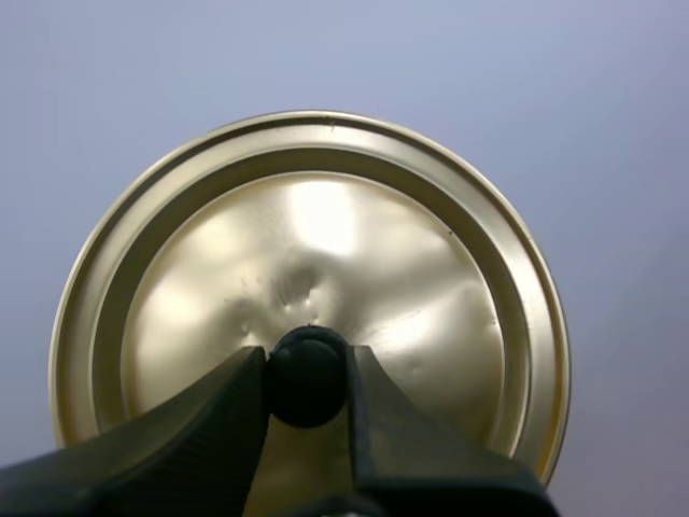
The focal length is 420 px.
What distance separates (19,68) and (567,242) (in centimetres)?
51.0

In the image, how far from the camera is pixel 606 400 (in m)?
0.472

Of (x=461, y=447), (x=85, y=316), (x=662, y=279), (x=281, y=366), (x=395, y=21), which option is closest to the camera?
(x=461, y=447)

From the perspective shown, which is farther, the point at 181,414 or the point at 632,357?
the point at 632,357

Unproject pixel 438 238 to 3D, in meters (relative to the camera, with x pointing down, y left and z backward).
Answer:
(-0.007, -0.034, -0.164)

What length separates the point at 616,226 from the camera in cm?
42.0

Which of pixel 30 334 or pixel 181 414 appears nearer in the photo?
pixel 181 414

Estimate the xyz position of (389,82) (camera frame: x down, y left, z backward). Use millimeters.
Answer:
(-147, -31, -350)

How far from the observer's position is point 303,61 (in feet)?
1.140

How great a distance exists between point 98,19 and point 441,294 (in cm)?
35.6

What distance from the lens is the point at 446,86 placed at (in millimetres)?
357

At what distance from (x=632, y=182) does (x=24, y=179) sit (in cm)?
56.2

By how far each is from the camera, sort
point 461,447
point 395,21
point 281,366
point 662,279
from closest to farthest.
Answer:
point 461,447
point 281,366
point 395,21
point 662,279

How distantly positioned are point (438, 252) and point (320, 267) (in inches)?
1.82

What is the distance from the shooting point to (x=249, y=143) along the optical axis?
0.537 feet

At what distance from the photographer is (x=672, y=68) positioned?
0.391m

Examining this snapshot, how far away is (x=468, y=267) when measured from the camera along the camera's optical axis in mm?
163

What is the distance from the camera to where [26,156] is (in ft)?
1.153

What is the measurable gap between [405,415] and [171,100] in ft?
1.190

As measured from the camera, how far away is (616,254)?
16.85 inches

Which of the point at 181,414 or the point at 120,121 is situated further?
the point at 120,121

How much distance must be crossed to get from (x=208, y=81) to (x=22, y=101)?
0.152 m

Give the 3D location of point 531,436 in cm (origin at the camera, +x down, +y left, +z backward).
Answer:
(6.3, -6.3, -14.7)
